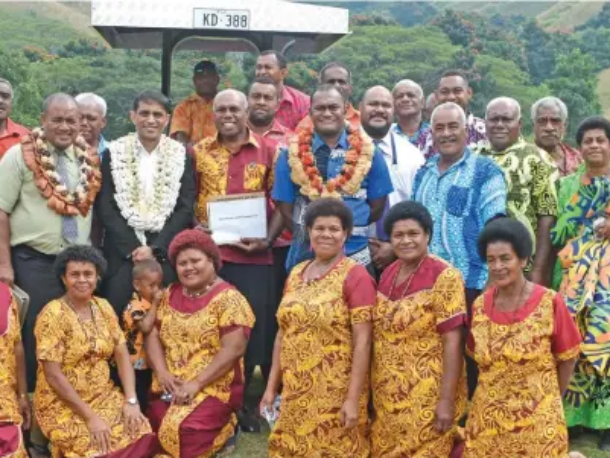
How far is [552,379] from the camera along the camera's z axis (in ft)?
16.8

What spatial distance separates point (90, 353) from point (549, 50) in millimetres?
51432

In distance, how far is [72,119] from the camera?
6.03m

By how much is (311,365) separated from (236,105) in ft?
5.60

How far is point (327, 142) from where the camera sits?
608 cm

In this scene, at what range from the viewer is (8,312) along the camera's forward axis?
17.9 ft

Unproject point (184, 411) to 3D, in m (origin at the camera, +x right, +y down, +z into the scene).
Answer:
(-0.65, 0.99, 5.70)

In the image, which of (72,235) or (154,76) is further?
(154,76)

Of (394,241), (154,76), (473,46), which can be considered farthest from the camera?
(473,46)

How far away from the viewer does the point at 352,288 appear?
17.5 feet

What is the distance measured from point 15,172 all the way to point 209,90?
2185 mm

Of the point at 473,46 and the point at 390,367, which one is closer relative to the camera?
the point at 390,367

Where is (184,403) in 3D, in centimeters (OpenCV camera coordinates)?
(-66, 96, 574)

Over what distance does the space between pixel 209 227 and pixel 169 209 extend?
1.00ft

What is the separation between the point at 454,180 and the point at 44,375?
2.47 m

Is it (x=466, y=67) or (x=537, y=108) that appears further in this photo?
(x=466, y=67)

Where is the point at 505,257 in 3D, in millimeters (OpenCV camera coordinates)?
(951, 137, 5045)

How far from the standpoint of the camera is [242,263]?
632 centimetres

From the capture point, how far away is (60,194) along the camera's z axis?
19.4ft

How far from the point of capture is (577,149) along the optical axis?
6.99 metres

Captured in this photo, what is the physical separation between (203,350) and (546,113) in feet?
8.84

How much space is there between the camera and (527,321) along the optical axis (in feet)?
16.6

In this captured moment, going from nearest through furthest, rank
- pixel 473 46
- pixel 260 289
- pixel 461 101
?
pixel 260 289
pixel 461 101
pixel 473 46
